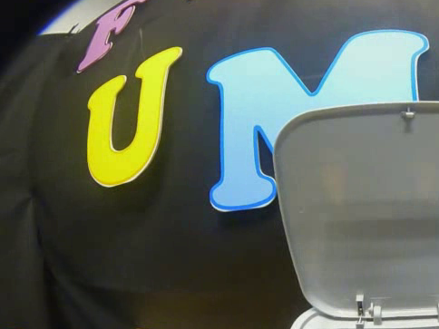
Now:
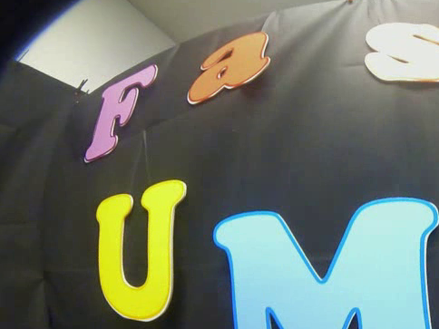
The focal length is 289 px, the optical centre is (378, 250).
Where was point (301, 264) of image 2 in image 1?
[292, 82]
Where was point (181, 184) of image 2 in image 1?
[178, 49]
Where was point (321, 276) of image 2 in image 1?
[311, 90]
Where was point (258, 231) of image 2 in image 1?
[251, 63]
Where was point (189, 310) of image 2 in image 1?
[174, 160]
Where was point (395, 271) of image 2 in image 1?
[386, 86]
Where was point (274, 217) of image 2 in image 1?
[268, 51]
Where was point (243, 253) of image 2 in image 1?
[235, 84]
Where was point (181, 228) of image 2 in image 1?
[174, 84]
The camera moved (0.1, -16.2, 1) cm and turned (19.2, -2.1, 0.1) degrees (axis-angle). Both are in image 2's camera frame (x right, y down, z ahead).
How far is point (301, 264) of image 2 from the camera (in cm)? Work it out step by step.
Match in image 1: (292, 82)
Lens distortion: too large to triangulate
Depth by eye ≈ 39.8 cm
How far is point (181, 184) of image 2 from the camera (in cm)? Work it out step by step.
Match in image 1: (178, 49)
Lens distortion: too large to triangulate
Depth by eye ≈ 42.2 cm
